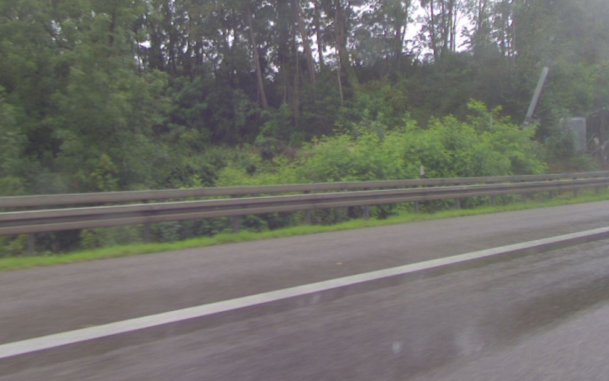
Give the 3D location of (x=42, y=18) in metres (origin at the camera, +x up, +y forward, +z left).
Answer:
(7.60, 26.66, 12.07)

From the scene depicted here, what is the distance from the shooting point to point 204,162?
3344cm

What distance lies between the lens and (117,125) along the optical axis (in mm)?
22937

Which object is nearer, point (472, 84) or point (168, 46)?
point (472, 84)

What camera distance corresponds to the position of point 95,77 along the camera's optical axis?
67.1 ft

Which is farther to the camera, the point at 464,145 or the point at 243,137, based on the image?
the point at 243,137

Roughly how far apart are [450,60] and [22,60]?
35.6 metres

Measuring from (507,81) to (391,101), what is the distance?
790cm

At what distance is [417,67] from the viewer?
172ft

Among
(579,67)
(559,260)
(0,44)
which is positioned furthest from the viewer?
(579,67)

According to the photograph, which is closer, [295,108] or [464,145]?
[464,145]

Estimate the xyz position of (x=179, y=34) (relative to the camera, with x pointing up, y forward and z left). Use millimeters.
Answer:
(13743, 54525, 11454)

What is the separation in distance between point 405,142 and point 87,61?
12.0 m

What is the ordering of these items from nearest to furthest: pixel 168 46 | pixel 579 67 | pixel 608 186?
1. pixel 608 186
2. pixel 579 67
3. pixel 168 46

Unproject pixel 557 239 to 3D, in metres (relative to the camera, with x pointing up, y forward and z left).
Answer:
(-0.80, 11.44, -4.40)

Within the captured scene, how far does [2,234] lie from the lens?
8109 millimetres

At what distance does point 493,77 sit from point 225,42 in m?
20.8

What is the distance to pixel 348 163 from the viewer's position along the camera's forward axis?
74.6ft

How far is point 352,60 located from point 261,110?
8.01m

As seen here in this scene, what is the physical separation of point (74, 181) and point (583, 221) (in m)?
15.1

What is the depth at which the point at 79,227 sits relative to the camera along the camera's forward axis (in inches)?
352

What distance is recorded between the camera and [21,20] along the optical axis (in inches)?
906

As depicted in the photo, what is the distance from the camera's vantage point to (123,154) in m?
21.3
